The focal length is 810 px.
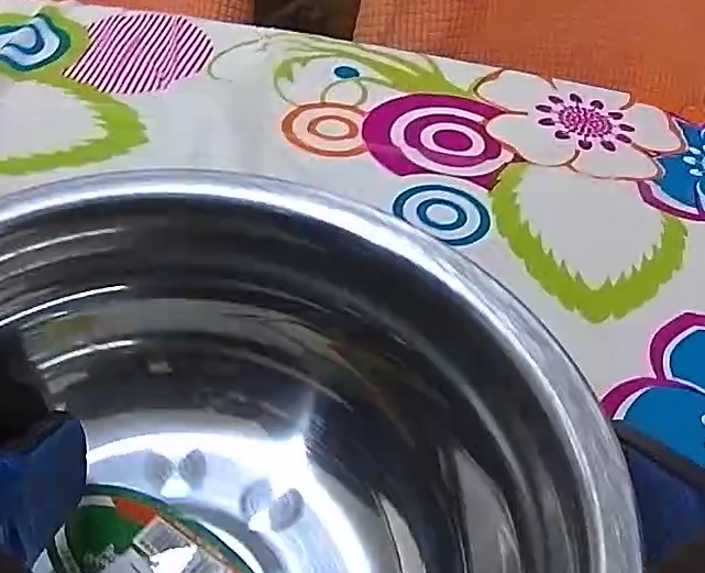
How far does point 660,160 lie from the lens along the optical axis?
0.263m

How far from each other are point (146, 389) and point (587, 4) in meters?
0.598

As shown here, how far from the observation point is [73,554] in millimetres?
136

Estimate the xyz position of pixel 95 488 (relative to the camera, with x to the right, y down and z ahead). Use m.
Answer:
(-0.048, 0.038, 0.145)

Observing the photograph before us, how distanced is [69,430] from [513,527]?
7.2cm

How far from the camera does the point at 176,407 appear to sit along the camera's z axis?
0.504 feet

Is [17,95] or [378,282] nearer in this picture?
[378,282]

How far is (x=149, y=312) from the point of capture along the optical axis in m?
0.151

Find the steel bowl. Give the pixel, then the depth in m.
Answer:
(301, 419), 0.151 m

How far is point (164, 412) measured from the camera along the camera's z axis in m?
0.154

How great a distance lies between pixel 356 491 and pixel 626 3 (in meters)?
0.604

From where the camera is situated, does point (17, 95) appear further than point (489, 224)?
Yes

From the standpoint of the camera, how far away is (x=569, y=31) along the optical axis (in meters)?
0.652

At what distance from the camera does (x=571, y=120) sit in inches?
10.81

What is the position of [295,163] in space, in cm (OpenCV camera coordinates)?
(-1.7, -3.7, 24.3)

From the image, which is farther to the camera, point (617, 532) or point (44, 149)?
point (44, 149)

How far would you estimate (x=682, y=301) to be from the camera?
21.6 cm

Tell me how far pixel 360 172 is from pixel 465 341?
11.8cm
